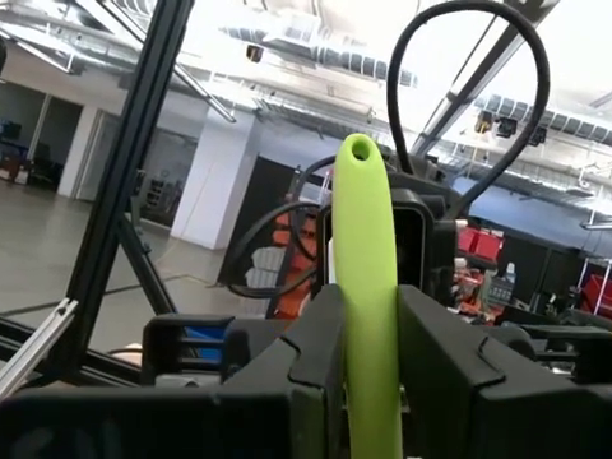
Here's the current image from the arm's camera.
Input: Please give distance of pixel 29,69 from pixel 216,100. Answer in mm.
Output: Just about 2313 mm.
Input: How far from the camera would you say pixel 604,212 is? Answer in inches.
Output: About 178.8 in from the camera.
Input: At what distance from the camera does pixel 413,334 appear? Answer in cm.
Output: Depth: 8.3 cm.
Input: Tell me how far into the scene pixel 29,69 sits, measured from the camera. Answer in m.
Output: 5.225 m.
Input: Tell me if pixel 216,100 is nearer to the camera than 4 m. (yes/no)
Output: No
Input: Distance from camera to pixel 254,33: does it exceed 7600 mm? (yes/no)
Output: No
